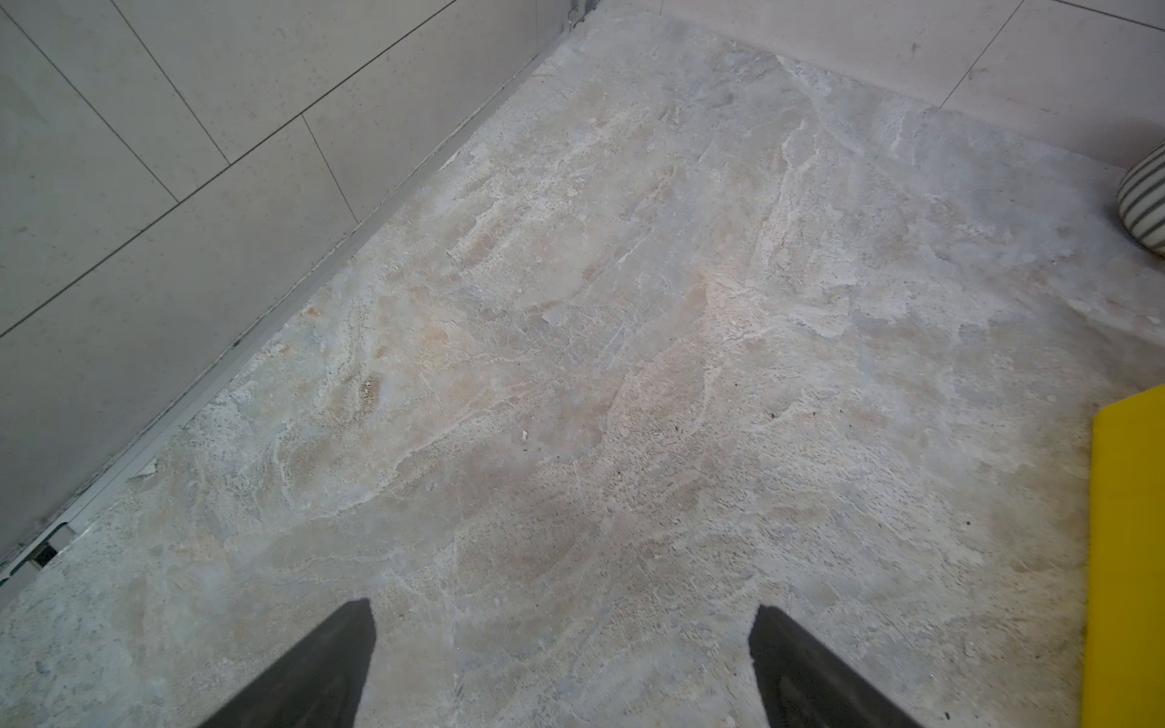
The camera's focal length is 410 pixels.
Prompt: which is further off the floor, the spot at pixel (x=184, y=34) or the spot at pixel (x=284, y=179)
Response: The spot at pixel (x=184, y=34).

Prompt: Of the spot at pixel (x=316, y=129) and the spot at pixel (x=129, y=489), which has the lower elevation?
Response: The spot at pixel (x=129, y=489).

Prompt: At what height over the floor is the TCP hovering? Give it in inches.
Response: 4.2 inches.

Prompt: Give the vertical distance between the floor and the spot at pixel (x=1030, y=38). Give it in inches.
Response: 1.7 inches.

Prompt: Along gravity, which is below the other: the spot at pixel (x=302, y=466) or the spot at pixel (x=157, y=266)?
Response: The spot at pixel (x=302, y=466).

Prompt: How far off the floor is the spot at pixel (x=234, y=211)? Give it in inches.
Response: 1.0 inches.

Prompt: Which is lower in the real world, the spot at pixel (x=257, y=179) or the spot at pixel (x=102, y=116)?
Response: The spot at pixel (x=257, y=179).

